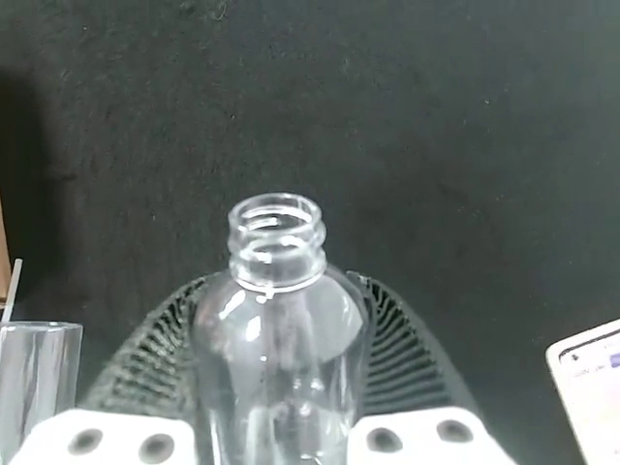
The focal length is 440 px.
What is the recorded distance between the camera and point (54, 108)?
25.5 cm

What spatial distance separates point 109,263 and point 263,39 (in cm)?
16.4

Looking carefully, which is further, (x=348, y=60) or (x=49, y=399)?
(x=348, y=60)

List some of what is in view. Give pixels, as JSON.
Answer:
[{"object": "uncapped bottle", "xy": [275, 251]}]

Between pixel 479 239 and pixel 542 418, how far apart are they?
11.0 centimetres

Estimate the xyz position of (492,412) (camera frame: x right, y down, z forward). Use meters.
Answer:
(0.109, 0.107, 0.255)

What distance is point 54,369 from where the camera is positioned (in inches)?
8.46

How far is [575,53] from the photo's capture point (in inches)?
12.13

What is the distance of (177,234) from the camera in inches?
9.85

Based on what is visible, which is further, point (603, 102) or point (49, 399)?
point (603, 102)

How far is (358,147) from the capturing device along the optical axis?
27.3cm

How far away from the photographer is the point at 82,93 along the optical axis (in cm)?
25.9

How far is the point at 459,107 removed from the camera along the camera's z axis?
0.937 feet

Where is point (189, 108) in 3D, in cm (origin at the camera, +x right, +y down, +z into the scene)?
(-6.9, -7.0, 26.4)

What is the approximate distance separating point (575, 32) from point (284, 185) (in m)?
0.238

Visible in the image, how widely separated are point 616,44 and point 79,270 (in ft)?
1.279

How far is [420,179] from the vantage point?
0.276 metres
